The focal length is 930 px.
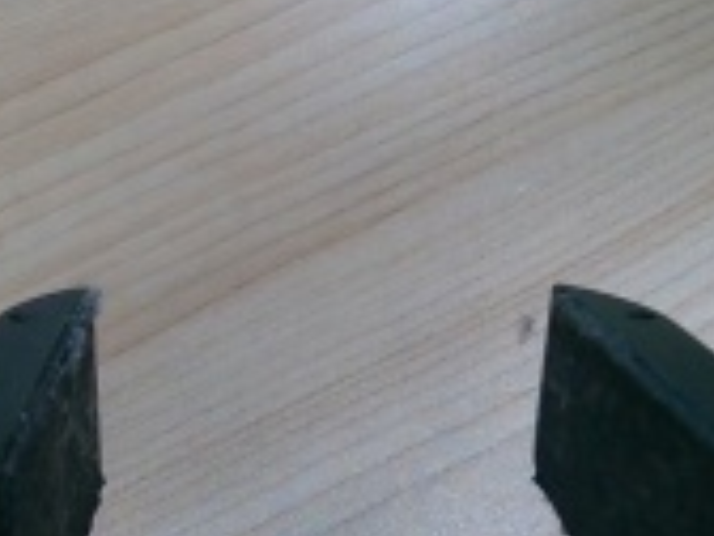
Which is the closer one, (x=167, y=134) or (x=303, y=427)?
(x=303, y=427)

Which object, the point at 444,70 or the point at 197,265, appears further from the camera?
the point at 444,70

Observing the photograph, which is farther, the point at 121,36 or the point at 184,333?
the point at 121,36

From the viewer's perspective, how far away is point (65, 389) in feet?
0.289

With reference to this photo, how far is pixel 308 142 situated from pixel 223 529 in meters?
0.084

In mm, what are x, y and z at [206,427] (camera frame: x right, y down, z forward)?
(-26, 27, 156)

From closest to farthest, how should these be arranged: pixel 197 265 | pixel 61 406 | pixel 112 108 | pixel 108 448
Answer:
pixel 61 406
pixel 108 448
pixel 197 265
pixel 112 108

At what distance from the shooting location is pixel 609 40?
20.7 cm

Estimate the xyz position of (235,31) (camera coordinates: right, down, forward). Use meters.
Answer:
(-0.029, -0.054, 0.213)

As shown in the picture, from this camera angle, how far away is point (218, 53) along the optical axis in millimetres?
209

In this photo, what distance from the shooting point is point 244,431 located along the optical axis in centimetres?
15.6

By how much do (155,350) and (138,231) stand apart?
28 millimetres

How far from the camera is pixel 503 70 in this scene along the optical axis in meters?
0.203

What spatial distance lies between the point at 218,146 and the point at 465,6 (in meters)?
0.066

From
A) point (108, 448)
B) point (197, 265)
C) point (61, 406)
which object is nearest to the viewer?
point (61, 406)

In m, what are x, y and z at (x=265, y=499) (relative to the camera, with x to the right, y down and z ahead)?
(-0.015, 0.038, 0.149)

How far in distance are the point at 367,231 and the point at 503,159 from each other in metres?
0.032

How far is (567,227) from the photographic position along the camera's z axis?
0.179 metres

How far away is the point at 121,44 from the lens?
8.37 inches

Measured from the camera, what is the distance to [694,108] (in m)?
0.195

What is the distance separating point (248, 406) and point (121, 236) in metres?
0.047

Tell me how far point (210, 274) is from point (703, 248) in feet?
0.293

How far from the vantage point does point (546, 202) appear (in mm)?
183
